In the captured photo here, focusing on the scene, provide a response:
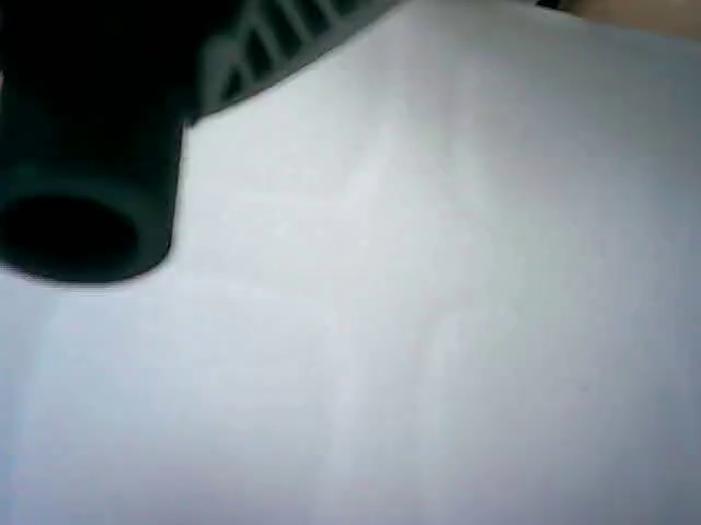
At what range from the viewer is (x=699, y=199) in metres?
0.21

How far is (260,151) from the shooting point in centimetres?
20.5

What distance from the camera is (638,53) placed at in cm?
19.6

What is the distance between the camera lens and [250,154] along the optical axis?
206 millimetres

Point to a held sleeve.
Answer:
[93,186]

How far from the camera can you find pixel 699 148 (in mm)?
208

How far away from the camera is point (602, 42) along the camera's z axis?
194 millimetres
